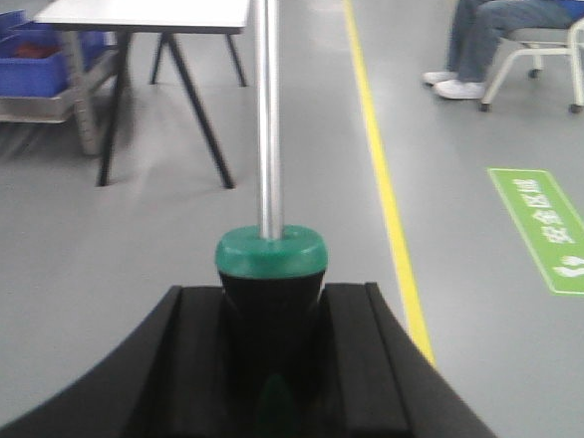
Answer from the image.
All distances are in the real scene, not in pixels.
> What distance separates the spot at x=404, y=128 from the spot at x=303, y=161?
I get 2.0 feet.
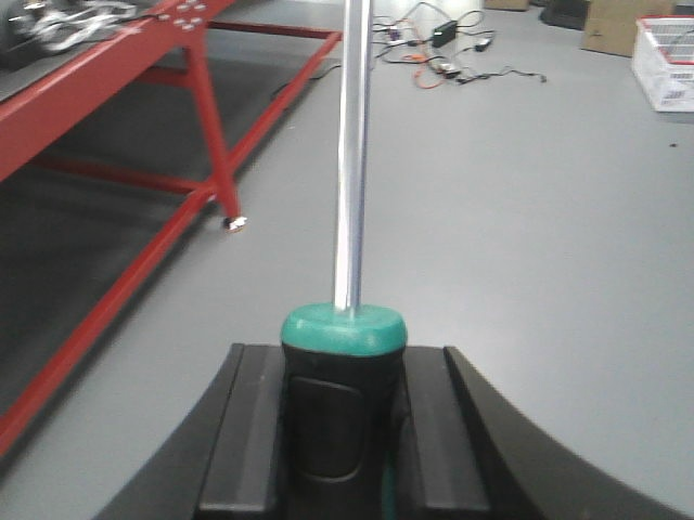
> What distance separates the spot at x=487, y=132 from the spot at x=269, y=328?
I get 4.1 feet.
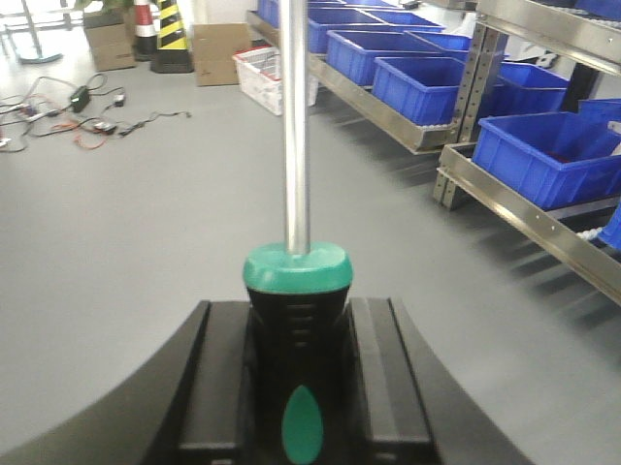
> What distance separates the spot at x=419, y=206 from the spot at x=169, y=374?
I get 6.7 feet.
